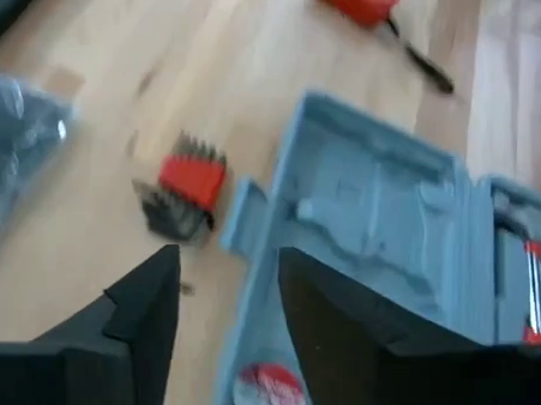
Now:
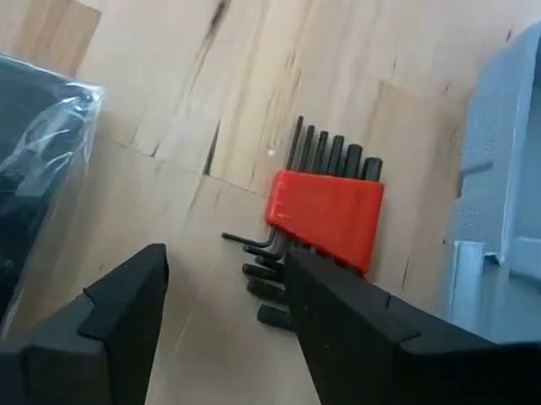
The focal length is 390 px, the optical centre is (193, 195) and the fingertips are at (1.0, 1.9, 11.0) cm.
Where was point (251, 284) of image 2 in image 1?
[144, 206]
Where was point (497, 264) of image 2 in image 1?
[266, 200]
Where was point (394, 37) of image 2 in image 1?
[247, 98]
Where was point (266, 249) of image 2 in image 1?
[156, 190]
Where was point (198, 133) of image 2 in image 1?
[129, 133]
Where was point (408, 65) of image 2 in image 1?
[254, 112]
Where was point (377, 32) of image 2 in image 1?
[237, 94]
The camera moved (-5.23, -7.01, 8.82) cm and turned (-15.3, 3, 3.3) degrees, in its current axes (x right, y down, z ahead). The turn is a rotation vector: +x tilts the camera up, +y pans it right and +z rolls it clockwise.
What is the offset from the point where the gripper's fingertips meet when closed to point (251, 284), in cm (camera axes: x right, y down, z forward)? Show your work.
Same point in image 1: (144, 206)
Lens distortion: small
With the camera's turn undone = (144, 206) rotated by (15.3, -3, -3.3) degrees = (119, 103)
Shift in y = 103 - 284 = -181 px
Pixels from centre = 103 - 195 = -92 px
Depth = (focal length · move down - pixels from centre · move ahead) / shift = (390 · (-7.01) - (-92) · 8.82) / (-181) = (-2733.9 - (-811.44)) / (-181) = -1922.46 / (-181) = 10.6 cm
Right of the camera = (x - centre x) · depth / focal length = (251 - 193) · 10.6 / 390 = 1.6 cm
Down from the camera = (y - centre y) · depth / focal length = (284 - 195) · 10.6 / 390 = 2.4 cm
From the fingertips = (right, down, depth) - fingertips = (1.6, 2.4, 10.6) - (1.0, 1.9, 11.0) = (0.6, 0.5, -0.4) cm
Between the fingers? yes
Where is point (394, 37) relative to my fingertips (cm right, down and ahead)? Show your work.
Same point in image 1: (247, 98)
Lens distortion: small
With the camera's turn undone = (247, 98) rotated by (15.3, -3, -3.3) degrees = (222, -25)
Shift in x = 222 - 394 = -172 px
Pixels from centre = 222 - 193 = 29 px
Depth = (focal length · move right - pixels from centre · move ahead) / shift = (390 · (-5.23) - 29 · 8.82) / (-172) = (-2039.7 - 255.78) / (-172) = -2295.48 / (-172) = 13.3 cm
Right of the camera = (x - centre x) · depth / focal length = (394 - 193) · 13.3 / 390 = 6.9 cm
Down from the camera = (y - centre y) · depth / focal length = (37 - 195) · 13.3 / 390 = -5.4 cm
From the fingertips = (right, down, depth) - fingertips = (6.9, -5.4, 13.3) - (1.0, 1.9, 11.0) = (5.9, -7.3, 2.3) cm
Between the fingers? no
